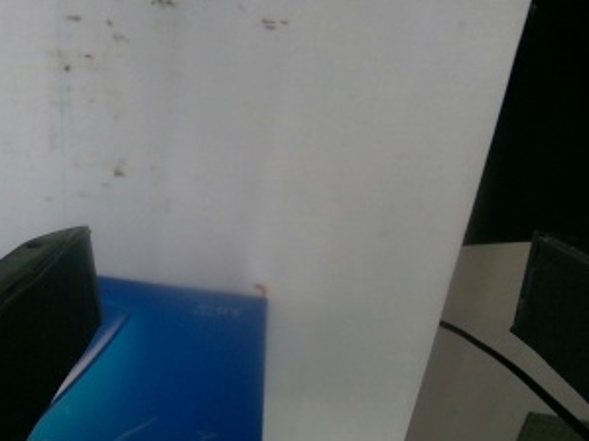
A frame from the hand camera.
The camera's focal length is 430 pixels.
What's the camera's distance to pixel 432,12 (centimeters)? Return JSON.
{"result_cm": 28.0}
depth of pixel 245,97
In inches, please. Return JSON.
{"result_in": 11.3}
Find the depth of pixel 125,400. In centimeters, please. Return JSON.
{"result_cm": 20.3}
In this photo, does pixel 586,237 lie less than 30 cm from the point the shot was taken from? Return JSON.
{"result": false}
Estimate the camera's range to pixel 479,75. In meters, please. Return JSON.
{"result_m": 0.293}
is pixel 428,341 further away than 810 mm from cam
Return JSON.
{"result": false}
